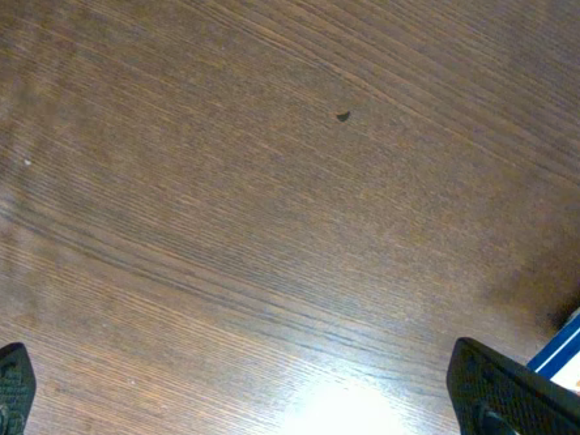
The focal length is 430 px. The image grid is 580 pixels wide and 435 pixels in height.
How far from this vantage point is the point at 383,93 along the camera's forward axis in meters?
0.270

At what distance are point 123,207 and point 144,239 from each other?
0.024 m

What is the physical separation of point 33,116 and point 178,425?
22.4 cm

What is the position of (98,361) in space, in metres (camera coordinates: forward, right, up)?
(0.271, -0.128, -0.096)

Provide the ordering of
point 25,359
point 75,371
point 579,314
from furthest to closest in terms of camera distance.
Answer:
point 579,314
point 75,371
point 25,359

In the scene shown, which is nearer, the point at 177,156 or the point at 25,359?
the point at 25,359

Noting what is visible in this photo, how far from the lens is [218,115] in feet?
0.839

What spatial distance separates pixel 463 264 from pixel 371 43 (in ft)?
0.516

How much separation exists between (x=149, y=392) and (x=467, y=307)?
8.88 inches

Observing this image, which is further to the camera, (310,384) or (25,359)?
(310,384)

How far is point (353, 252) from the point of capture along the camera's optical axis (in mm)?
285

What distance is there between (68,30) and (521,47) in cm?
27.7

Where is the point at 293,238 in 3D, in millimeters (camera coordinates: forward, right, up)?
(277, 1, -14)

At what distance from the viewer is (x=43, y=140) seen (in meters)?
0.241

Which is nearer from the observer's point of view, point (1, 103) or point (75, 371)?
point (1, 103)

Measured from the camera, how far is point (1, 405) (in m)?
0.078

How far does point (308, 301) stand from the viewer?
0.940 ft

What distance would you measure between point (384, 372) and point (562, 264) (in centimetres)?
14.3

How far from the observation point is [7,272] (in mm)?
251

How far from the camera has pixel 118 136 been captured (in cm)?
24.8

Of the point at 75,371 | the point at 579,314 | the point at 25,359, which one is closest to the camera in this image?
the point at 25,359

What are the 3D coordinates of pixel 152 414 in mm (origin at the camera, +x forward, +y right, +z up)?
(284, -95, -136)

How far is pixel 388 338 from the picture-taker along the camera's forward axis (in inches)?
11.86
